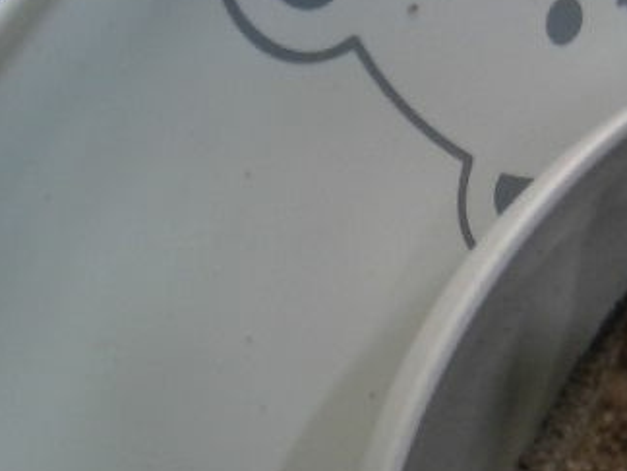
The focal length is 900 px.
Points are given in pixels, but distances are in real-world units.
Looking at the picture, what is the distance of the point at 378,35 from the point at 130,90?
5.2cm

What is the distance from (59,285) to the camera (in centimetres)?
15.9

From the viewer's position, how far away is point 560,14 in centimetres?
20.4

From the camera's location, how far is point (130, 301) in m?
0.165

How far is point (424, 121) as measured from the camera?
0.191 meters

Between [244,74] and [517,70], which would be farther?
[517,70]

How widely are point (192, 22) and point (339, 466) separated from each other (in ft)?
0.312

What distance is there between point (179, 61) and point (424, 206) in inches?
2.39

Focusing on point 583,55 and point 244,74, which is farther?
point 583,55

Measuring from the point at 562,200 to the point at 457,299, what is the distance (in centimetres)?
2.7

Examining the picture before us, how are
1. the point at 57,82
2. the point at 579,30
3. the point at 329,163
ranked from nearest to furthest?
the point at 57,82
the point at 329,163
the point at 579,30

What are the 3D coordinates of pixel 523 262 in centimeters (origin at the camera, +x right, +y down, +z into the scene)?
(3.7, 0.5, 16.1)

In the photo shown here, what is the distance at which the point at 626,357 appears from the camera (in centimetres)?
16.1

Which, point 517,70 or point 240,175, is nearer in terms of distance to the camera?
point 240,175

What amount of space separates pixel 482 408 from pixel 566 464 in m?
0.018

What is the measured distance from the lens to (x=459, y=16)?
7.58 inches

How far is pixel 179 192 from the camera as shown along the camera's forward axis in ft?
0.551

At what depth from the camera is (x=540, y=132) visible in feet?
0.671

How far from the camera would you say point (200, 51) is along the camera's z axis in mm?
168

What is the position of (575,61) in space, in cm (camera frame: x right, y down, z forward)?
(5.8, -3.8, 20.7)

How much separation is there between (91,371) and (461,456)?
0.070 metres

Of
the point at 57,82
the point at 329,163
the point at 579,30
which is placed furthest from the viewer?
the point at 579,30

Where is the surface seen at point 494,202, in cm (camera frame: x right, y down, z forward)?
(4.0, -0.7, 20.1)
